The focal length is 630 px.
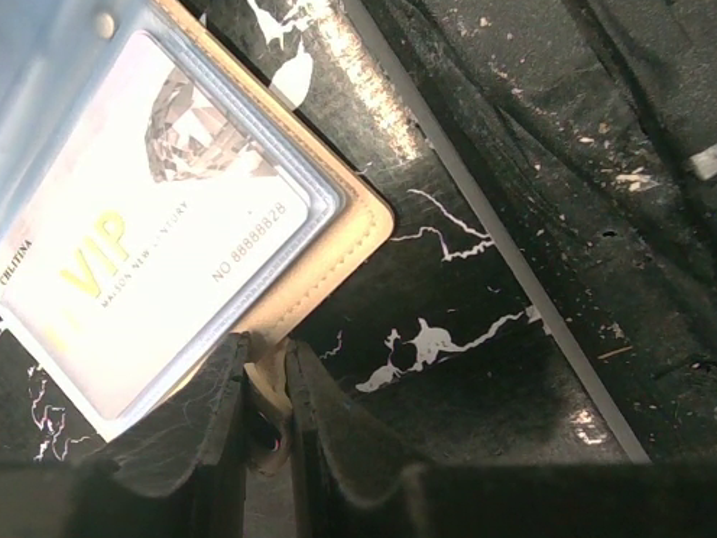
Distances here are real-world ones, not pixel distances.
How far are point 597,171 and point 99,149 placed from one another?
0.351 ft

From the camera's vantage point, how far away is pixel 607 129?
4.99 inches

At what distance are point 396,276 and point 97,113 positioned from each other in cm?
7.7

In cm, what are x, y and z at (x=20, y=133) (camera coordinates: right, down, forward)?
(-8.3, -3.3, 14.4)

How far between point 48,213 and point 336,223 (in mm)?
74

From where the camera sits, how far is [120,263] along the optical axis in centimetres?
14.5

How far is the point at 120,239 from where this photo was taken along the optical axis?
14.3 cm

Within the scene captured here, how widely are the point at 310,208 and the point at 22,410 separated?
0.411ft

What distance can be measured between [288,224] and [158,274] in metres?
0.036

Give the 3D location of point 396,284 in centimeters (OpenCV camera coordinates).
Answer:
(0.8, 0.3, 13.9)

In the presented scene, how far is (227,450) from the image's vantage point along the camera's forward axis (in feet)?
0.269

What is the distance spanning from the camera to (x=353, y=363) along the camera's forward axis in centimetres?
14.7

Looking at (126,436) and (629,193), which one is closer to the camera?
(126,436)

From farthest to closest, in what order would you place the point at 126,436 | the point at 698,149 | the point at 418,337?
the point at 418,337 > the point at 698,149 > the point at 126,436

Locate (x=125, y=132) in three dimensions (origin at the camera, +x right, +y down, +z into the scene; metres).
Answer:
(-0.053, -0.031, 0.135)

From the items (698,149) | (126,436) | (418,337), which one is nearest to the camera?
(126,436)

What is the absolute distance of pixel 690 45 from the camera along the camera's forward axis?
116mm

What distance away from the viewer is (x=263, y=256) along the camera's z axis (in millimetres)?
134

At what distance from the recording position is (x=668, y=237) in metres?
0.130

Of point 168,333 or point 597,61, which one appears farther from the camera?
point 168,333

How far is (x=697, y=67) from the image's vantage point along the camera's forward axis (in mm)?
116
